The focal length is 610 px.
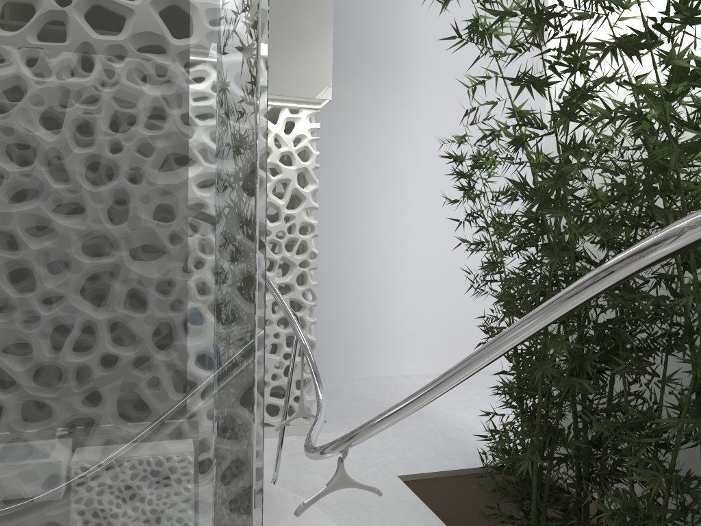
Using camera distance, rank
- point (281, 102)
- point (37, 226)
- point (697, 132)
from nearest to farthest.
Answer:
point (37, 226) < point (697, 132) < point (281, 102)

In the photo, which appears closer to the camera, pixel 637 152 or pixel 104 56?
pixel 104 56

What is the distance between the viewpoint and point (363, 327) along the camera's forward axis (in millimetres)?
8365

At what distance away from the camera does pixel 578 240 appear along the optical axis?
3933 millimetres

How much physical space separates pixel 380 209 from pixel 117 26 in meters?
7.53

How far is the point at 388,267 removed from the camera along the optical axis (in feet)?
27.7

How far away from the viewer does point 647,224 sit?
3.19m

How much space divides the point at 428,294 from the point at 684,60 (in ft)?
20.6

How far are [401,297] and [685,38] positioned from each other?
530cm

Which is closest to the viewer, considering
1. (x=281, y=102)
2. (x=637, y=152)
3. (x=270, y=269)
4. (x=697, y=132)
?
(x=697, y=132)

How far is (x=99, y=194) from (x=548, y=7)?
3.24m

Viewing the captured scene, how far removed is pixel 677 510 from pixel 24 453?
2994 mm

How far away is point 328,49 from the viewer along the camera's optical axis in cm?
535

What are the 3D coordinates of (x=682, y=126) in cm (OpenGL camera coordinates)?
(149, 61, -272)

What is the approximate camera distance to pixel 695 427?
2727 millimetres

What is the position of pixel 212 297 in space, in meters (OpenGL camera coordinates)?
(-0.22, -0.05, -0.95)

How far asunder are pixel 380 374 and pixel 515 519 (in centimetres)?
486

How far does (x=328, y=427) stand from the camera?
19.9 feet

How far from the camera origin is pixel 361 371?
838 centimetres

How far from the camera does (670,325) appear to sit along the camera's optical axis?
3.18 m

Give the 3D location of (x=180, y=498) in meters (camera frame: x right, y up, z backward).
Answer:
(-0.27, -0.37, -0.95)

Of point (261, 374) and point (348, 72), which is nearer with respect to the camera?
point (261, 374)

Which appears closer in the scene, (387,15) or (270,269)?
(270,269)
